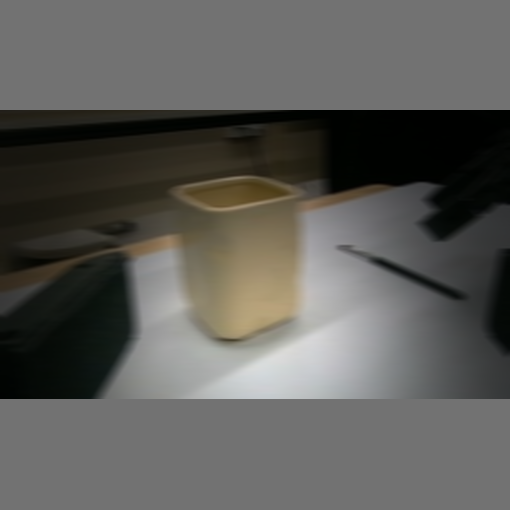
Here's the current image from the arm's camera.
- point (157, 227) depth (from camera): 228 centimetres
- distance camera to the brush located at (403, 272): 37 centimetres
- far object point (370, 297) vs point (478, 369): point (370, 297)
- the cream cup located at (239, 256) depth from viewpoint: 25 centimetres
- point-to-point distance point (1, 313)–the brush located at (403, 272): 38 centimetres
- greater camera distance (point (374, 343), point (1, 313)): point (1, 313)
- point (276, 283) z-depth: 28 centimetres
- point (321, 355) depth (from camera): 27 centimetres
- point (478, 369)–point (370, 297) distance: 11 centimetres
